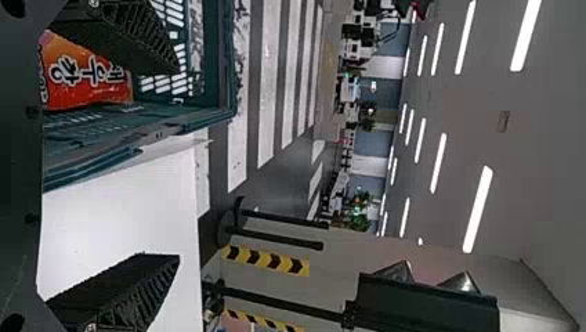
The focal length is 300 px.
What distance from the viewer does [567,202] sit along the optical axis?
2.332 metres

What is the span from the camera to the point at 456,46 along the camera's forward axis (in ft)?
19.840

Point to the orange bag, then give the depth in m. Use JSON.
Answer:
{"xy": [83, 74], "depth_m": 0.304}

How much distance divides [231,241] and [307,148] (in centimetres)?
368.7

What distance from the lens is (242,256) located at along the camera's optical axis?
2.604 meters

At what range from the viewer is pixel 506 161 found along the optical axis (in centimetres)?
336.3

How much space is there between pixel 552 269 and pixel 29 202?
127.91 inches

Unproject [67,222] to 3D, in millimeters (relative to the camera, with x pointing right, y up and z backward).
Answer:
(-278, -71, -365)

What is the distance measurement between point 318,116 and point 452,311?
550.8 cm

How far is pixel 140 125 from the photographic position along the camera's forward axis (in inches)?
11.00

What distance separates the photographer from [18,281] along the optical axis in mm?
124

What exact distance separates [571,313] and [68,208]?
3.048 m

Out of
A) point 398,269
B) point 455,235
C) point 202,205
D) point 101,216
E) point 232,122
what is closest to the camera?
point 101,216

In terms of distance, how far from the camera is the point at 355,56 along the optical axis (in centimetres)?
867.6

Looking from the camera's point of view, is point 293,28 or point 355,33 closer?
point 293,28

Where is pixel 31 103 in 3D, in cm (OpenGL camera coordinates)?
(-10.9, 2.6, -12.4)

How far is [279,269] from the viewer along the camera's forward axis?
2515mm

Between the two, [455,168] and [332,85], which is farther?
[332,85]
